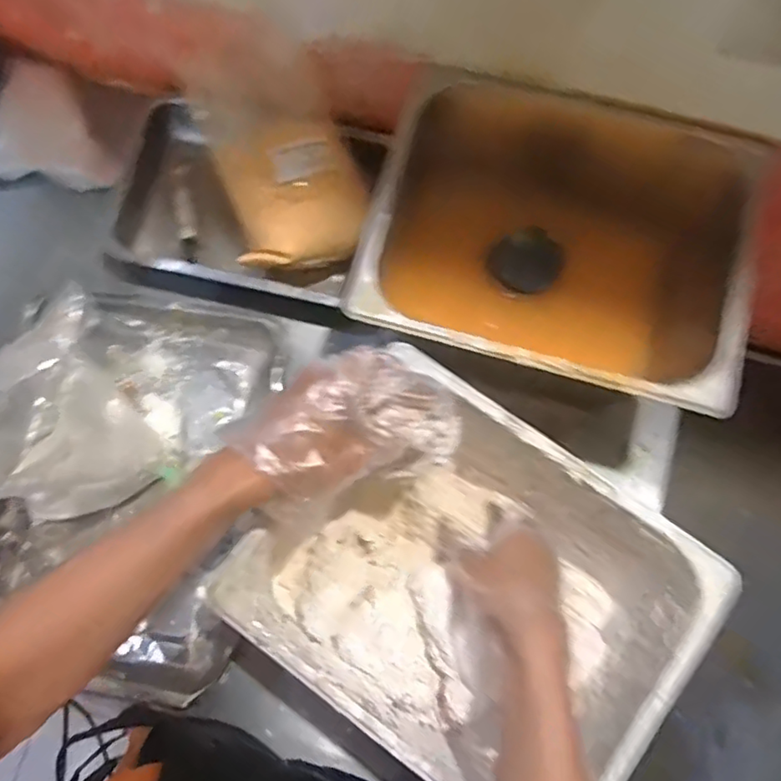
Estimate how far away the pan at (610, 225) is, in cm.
54.3
